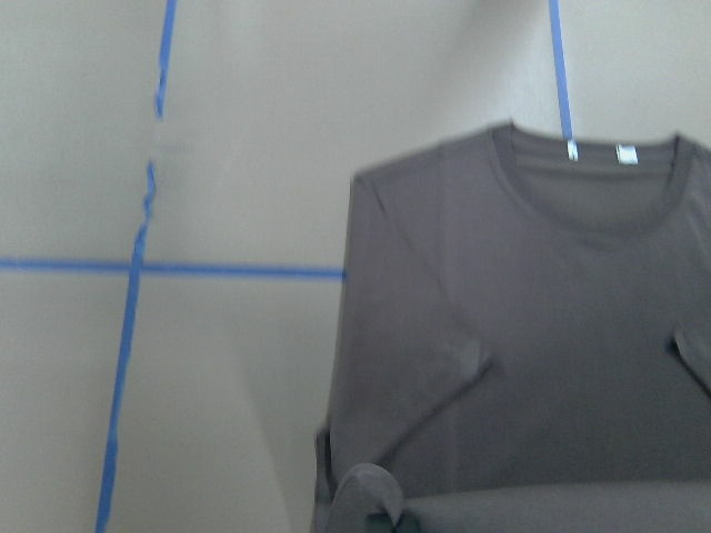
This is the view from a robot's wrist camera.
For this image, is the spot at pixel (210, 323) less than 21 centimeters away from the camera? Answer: No.
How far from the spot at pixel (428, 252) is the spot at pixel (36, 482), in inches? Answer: My estimate is 14.5 inches.
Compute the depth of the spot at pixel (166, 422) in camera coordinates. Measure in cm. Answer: I'd say 41.9 centimeters.
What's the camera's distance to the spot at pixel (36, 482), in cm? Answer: It's roughly 40.4 centimeters from the lens.
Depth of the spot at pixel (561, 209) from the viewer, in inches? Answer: About 18.7 inches from the camera.
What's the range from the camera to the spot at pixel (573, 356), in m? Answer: Approximately 0.429 meters.
